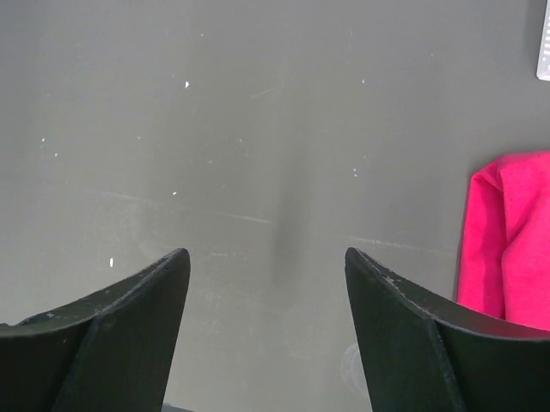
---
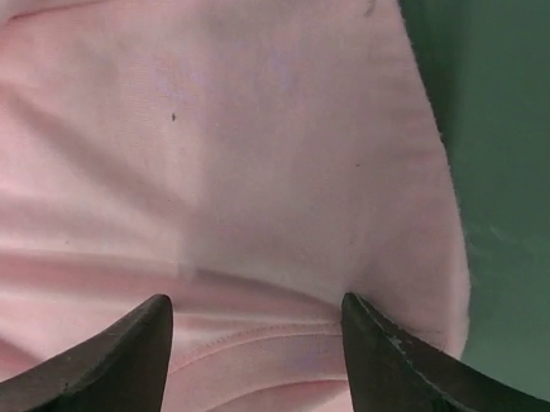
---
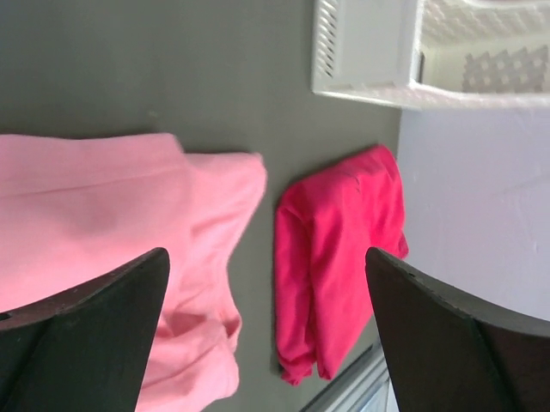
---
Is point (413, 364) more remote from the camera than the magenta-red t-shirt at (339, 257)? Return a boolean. false
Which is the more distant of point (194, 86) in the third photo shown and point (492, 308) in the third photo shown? point (194, 86) in the third photo shown
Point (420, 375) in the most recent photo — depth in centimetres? about 9.6 centimetres
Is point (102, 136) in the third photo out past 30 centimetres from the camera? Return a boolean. false
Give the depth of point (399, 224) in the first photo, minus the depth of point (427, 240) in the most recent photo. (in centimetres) -19.8 centimetres
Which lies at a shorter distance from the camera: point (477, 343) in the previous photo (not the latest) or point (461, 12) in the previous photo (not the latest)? point (461, 12) in the previous photo (not the latest)
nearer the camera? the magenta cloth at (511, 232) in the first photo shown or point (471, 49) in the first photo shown the magenta cloth at (511, 232) in the first photo shown
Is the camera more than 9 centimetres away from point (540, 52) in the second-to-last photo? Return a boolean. true
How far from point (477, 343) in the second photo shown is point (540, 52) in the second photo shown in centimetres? about 8.2 centimetres
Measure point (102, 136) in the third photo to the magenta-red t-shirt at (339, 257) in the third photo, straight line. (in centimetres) about 21.0 centimetres
